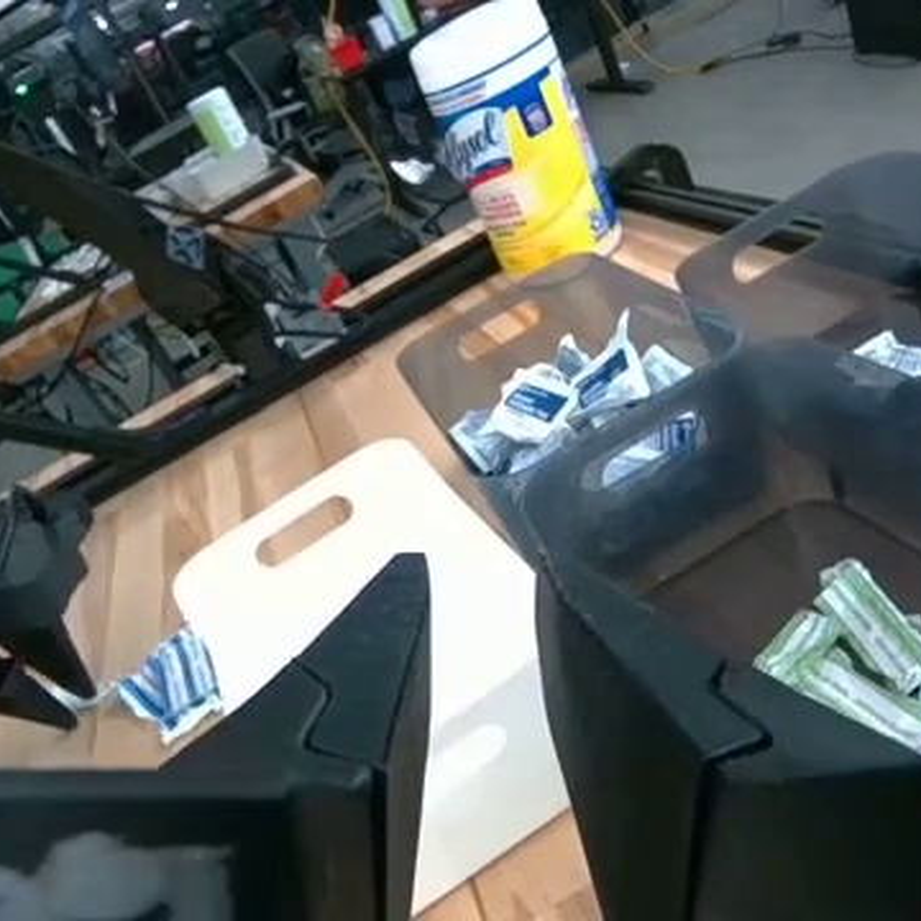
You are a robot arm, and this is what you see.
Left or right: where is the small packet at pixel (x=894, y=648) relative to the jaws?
right
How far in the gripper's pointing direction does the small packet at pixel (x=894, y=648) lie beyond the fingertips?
6.0 inches
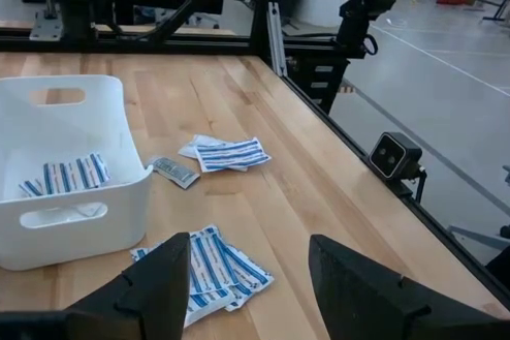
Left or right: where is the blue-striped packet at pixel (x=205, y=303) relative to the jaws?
left
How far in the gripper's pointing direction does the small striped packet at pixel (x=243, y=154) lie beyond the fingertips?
12.5 inches
